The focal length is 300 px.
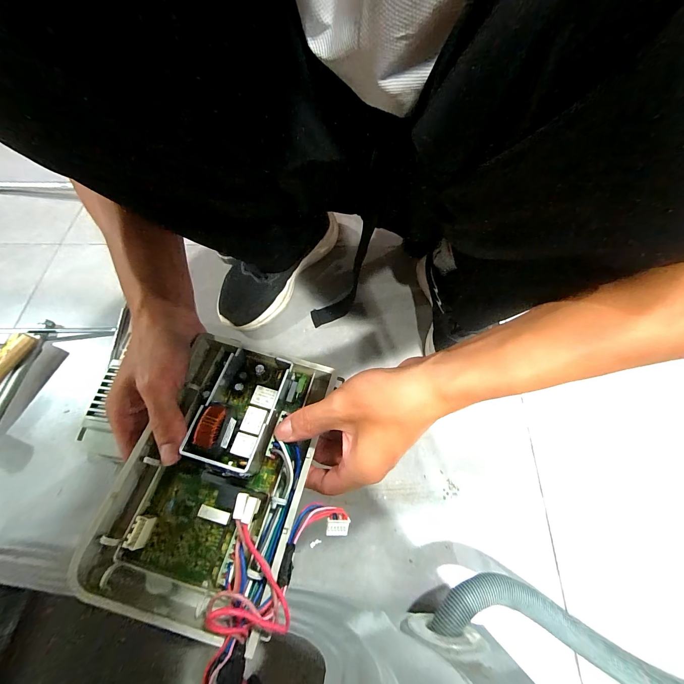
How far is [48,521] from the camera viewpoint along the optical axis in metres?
0.365

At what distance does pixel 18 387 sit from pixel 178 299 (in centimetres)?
40.3

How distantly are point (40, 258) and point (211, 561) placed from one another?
0.662 metres

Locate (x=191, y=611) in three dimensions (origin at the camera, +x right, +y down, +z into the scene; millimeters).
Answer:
(-99, 177, 194)

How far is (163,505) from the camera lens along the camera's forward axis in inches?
8.23

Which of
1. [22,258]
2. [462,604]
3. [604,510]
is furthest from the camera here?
[22,258]

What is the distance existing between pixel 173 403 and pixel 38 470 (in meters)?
0.357

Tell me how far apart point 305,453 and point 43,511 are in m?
0.402

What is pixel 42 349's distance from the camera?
1.537 feet

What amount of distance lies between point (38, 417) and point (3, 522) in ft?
0.422

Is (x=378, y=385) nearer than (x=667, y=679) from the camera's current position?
Yes

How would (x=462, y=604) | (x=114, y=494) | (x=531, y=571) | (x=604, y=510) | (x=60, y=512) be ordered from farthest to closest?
(x=604, y=510), (x=60, y=512), (x=531, y=571), (x=462, y=604), (x=114, y=494)

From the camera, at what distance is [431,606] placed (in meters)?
0.319

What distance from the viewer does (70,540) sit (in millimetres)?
373

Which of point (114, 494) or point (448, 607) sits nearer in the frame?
point (114, 494)

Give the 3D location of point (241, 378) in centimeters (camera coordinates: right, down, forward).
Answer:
(-8.2, 3.0, 24.2)

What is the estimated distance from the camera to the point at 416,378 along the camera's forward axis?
0.177m

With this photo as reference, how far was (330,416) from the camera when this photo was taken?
189 millimetres

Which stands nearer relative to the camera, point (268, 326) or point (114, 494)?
point (114, 494)

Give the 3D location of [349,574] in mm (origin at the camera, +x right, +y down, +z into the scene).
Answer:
(8, 264, 336)

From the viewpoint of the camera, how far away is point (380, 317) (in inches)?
18.70

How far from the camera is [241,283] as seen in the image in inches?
17.95
